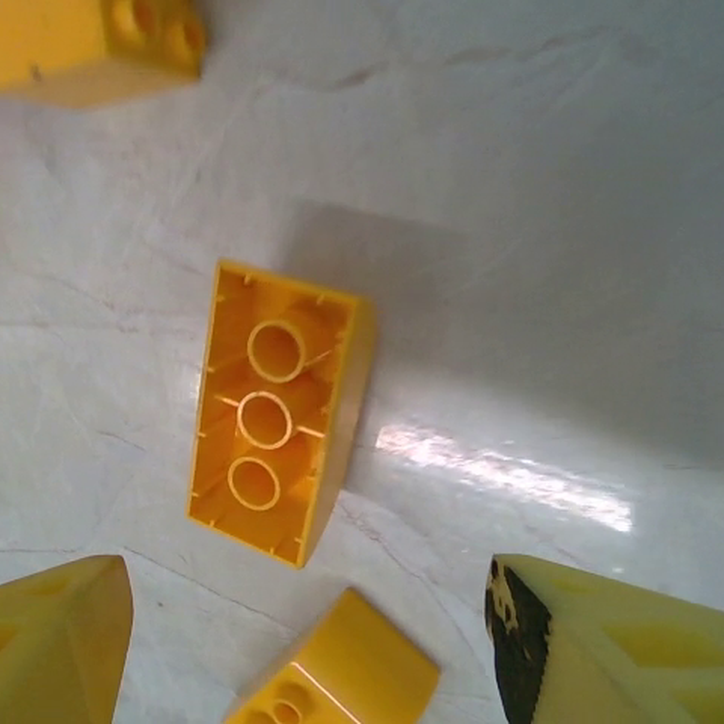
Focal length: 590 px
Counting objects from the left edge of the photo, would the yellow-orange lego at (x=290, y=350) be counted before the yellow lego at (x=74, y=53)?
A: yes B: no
B
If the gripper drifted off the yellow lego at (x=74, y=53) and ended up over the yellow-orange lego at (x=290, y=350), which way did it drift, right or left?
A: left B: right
B
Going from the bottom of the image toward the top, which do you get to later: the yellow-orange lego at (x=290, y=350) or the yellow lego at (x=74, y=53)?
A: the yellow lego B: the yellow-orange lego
A
